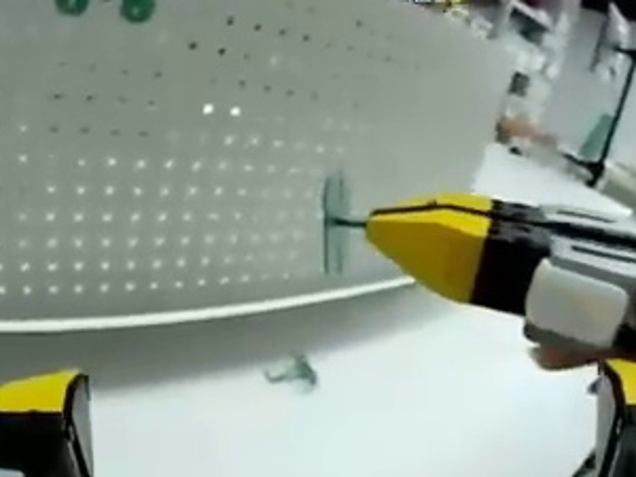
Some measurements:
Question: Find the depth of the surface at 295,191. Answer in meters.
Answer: Close to 0.465 m.

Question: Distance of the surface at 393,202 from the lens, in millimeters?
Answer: It's about 560 mm away.

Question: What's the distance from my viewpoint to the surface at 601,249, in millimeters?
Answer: 131 mm from the camera.

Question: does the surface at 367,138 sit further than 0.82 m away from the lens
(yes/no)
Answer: No

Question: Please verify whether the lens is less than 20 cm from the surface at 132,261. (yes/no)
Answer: No

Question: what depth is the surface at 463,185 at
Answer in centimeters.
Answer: About 63.0 cm from the camera.

